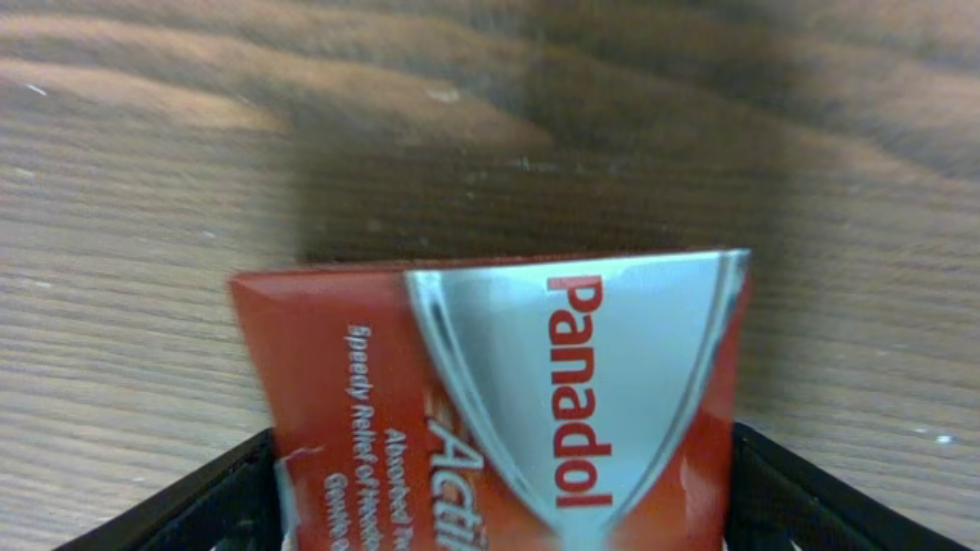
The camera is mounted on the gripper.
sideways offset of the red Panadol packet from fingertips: 2 mm to the right
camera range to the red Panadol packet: 77 mm
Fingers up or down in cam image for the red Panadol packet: up
